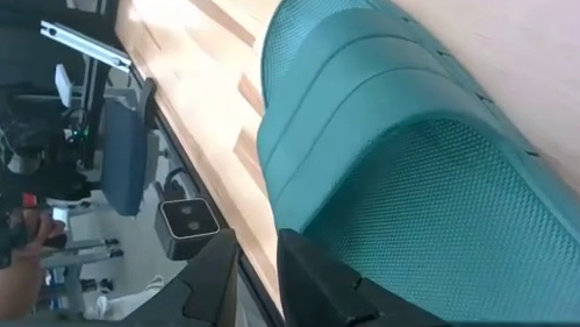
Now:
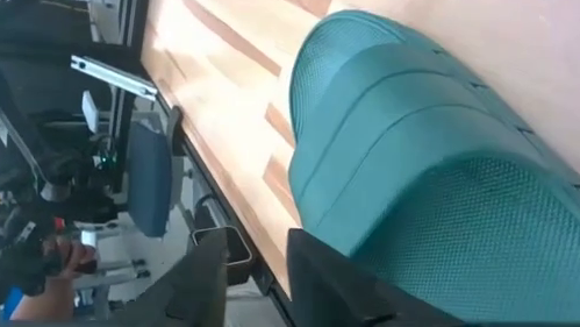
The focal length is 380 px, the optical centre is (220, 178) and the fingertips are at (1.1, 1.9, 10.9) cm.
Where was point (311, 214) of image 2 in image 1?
[276, 180]
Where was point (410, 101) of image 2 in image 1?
[375, 64]
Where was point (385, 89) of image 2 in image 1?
[351, 51]
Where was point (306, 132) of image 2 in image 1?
[274, 97]
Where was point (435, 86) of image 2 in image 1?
[400, 50]
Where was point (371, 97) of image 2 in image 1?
[338, 60]
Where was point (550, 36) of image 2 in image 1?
[514, 6]
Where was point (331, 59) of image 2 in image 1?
[302, 25]
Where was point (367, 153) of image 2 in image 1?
[332, 116]
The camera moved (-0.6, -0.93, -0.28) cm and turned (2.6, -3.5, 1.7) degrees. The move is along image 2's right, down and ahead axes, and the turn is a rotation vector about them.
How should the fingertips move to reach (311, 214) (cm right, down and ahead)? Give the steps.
Same point in image 1: (276, 180)
Lens distortion: small
Corrected for the turn = (276, 180) rotated by (-2.6, 3.5, -1.7) degrees = (300, 195)
Disparity in y = 195 - 214 = -19 px
Pixels from centre = 195 - 178 = 17 px
Depth = (focal length * move down - pixels from centre * move ahead) / disparity = (380 * (-0.93) - 17 * (-0.28)) / (-19) = (-353.4 - (-4.76)) / (-19) = -348.64 / (-19) = 18.3 cm
Right of the camera = (x - centre x) * depth / focal length = (311 - 220) * 18.3 / 380 = 4.4 cm
Down from the camera = (y - centre y) * depth / focal length = (214 - 178) * 18.3 / 380 = 1.7 cm
From the fingertips = (right, down, depth) - fingertips = (4.4, 1.7, 18.3) - (1.1, 1.9, 10.9) = (3.3, -0.2, 7.4) cm
Would the fingertips close on that exact spot? no
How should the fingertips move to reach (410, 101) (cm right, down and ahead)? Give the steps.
Same point in image 1: (375, 64)
Lens distortion: small
Corrected for the turn = (375, 64) rotated by (-2.6, 3.5, -1.7) degrees = (397, 75)
Disparity in y = 75 - 101 = -26 px
Pixels from centre = 75 - 178 = -103 px
Depth = (focal length * move down - pixels from centre * move ahead) / disparity = (380 * (-0.93) - (-103) * (-0.28)) / (-26) = (-353.4 - 28.84) / (-26) = -382.24 / (-26) = 14.7 cm
Right of the camera = (x - centre x) * depth / focal length = (410 - 220) * 14.7 / 380 = 7.3 cm
Down from the camera = (y - centre y) * depth / focal length = (101 - 178) * 14.7 / 380 = -3.0 cm
From the fingertips = (right, down, depth) - fingertips = (7.3, -3.0, 14.7) - (1.1, 1.9, 10.9) = (6.2, -4.9, 3.8) cm
Would the fingertips close on that exact spot? no
